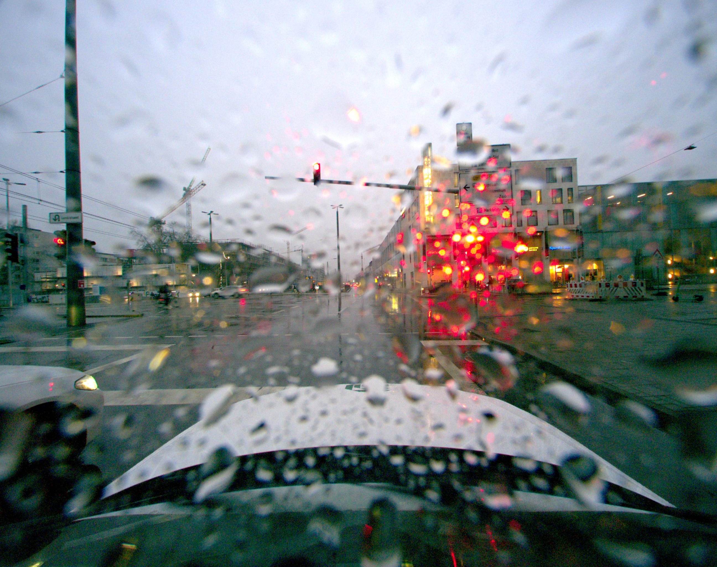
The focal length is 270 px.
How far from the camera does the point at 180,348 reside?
6.57m

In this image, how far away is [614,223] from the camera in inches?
1866

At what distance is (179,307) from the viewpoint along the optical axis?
61.5 feet

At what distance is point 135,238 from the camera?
11159 millimetres

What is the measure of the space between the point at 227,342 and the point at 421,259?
41.1m

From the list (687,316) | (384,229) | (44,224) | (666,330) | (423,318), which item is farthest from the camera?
(384,229)

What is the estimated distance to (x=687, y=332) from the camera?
20.3ft

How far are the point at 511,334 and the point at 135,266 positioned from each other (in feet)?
278

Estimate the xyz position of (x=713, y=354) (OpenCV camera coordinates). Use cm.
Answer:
(590, 121, 452)

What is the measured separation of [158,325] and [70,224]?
33.0 feet

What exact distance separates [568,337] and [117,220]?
52.2 feet

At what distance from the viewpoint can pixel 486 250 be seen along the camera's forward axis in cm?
4442

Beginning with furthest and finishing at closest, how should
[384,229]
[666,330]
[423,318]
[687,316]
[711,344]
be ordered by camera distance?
[384,229], [423,318], [687,316], [666,330], [711,344]

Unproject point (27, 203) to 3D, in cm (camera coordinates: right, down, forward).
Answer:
(-1189, -273, 950)

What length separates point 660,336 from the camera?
19.6 feet

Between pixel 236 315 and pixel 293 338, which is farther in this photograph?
pixel 236 315

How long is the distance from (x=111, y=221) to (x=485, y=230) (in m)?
45.7

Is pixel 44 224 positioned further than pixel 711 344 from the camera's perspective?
Yes

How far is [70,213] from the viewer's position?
9.96 metres

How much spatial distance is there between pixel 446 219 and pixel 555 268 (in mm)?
51114

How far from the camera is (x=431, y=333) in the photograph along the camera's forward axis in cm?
785

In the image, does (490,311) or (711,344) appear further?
(490,311)

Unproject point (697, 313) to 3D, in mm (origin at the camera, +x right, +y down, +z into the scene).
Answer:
(10664, 1002, 8574)
